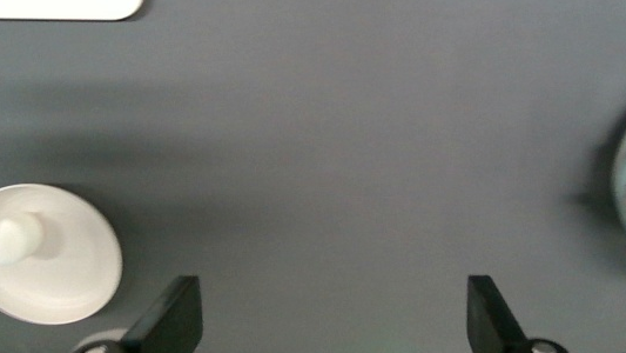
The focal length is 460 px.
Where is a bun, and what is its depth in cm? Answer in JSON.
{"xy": [9, 237], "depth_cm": 53.4}
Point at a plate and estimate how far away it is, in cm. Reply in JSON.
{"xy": [65, 271], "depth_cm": 59.9}
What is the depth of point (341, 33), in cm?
53.8
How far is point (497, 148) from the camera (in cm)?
57.8
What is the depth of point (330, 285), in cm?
62.1
